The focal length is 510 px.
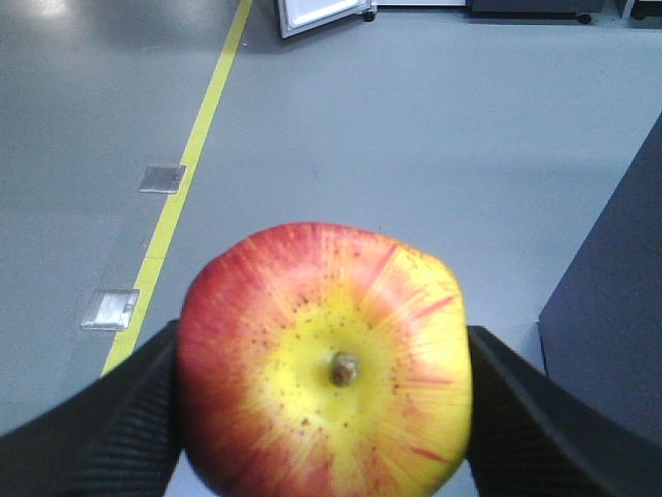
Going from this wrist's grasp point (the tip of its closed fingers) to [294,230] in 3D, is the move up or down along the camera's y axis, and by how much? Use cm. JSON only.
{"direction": "up", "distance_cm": 3.1}

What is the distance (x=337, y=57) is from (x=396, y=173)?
2.030ft

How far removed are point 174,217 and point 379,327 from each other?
141.8 cm

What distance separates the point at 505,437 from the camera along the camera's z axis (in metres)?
0.074

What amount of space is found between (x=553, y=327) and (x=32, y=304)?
1248 mm

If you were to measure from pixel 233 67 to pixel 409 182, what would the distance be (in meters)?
0.838

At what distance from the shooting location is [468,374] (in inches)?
3.84

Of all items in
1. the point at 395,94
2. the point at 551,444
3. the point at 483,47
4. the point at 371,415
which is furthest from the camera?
the point at 483,47

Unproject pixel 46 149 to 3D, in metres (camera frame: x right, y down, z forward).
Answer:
(-0.913, -0.270, 1.657)

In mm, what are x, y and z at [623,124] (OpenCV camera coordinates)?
(911, -337, 1594)

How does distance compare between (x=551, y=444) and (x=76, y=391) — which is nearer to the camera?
(x=551, y=444)

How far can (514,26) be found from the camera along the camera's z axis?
6.378ft

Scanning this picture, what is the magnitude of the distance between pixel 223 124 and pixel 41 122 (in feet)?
2.051

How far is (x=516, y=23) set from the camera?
195.3 centimetres

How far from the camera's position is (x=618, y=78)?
1729mm

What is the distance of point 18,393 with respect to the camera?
45.72 inches

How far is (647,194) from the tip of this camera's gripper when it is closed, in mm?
769

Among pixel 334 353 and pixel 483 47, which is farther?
pixel 483 47

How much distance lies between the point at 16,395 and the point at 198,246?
0.530 metres

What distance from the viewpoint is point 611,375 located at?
2.698 ft

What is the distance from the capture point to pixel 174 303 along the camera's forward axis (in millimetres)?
1285

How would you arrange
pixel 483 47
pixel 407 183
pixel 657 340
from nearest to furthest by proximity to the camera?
pixel 657 340 < pixel 407 183 < pixel 483 47

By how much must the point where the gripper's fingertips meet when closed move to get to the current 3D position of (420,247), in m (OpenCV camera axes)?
(0.241, 0.010, 1.230)

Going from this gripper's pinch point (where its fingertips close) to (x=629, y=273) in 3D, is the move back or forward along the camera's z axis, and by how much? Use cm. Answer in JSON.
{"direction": "forward", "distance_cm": 65.6}

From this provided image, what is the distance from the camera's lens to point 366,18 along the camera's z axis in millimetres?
2015

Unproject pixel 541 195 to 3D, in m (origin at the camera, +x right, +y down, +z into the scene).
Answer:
(0.595, -0.107, 1.439)

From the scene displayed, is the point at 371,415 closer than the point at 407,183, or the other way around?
the point at 371,415
